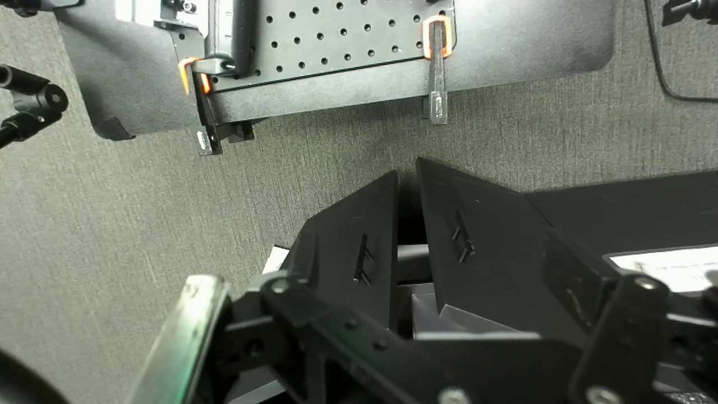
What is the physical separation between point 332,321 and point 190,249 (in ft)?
4.920

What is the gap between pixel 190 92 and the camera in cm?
46.8

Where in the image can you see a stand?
[33, 106]

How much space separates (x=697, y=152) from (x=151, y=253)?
1753mm

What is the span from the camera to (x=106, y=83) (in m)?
0.491

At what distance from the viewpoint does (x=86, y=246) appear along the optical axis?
1501 mm

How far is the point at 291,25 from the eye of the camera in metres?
0.451

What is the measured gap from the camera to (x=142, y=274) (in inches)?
59.83

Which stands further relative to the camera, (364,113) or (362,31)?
(364,113)

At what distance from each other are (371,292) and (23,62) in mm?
1375

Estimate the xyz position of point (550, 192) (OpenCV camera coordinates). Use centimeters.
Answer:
(52.0, -3.1, 113.3)

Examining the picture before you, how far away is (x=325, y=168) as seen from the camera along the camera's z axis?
130.0 centimetres

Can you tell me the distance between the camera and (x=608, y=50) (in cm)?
41.6

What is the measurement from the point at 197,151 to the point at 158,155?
0.137 m

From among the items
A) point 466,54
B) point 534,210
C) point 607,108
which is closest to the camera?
point 466,54

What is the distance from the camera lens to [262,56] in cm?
46.5

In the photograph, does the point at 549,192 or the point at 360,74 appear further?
the point at 549,192

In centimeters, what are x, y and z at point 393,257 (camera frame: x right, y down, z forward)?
(5.3, 8.9, 67.8)
